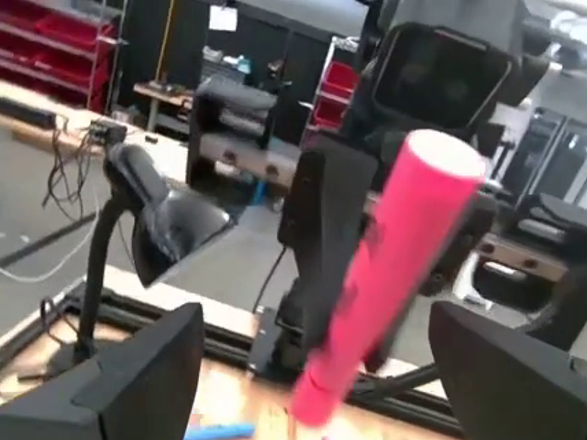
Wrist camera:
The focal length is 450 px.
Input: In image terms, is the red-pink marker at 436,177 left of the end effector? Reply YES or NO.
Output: NO.
